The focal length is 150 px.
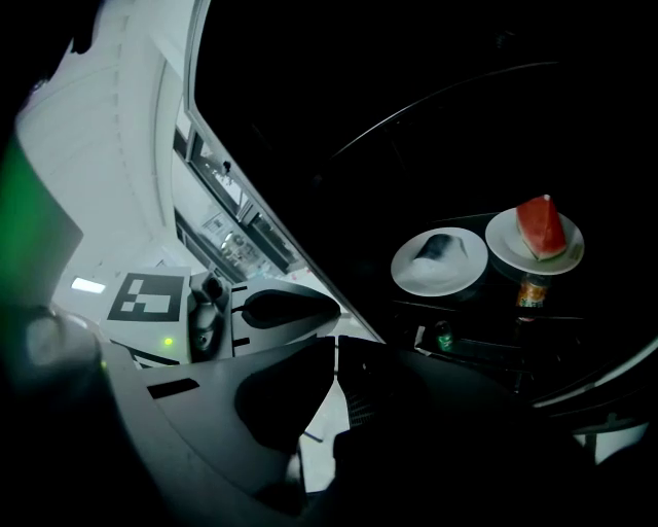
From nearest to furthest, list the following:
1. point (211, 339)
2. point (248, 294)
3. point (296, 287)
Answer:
point (211, 339), point (248, 294), point (296, 287)

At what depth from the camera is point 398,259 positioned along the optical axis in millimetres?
265

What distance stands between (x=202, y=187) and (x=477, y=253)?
69.72 inches

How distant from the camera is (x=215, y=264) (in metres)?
2.23

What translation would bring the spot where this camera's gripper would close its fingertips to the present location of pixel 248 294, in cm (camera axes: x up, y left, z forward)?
(2.1, 8.1, 3.3)

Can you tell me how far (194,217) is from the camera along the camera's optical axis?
1594 mm

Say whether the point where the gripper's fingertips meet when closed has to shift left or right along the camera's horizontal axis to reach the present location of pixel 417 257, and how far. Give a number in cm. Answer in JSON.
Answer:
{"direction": "right", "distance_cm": 13.6}

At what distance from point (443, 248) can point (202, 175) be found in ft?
5.64

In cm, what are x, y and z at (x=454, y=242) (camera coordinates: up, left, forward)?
(3.0, -17.8, 20.2)

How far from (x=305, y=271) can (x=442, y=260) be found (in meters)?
1.12

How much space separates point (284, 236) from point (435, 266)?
0.679 ft

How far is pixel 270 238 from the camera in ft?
4.58

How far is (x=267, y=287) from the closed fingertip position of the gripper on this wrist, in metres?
0.08

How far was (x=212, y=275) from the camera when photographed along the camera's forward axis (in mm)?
114

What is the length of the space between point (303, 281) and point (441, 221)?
3.345 feet

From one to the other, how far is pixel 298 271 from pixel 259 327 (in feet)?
4.06

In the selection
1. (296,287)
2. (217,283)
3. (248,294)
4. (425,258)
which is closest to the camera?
(217,283)

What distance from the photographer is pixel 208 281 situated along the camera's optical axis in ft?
0.35

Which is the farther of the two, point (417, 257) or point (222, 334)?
point (417, 257)

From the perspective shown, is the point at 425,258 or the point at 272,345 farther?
the point at 425,258

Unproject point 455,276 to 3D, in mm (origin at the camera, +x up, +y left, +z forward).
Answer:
(-20, -161, 181)

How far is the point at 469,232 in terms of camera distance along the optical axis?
8.10 inches

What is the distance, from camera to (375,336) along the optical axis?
0.26m

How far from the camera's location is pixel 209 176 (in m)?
1.02

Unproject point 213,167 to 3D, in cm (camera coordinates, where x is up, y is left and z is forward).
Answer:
(79.2, 103.6, 97.4)

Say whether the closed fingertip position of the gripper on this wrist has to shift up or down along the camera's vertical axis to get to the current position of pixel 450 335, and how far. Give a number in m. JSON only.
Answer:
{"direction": "down", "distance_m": 0.158}

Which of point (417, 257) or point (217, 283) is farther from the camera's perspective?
point (417, 257)
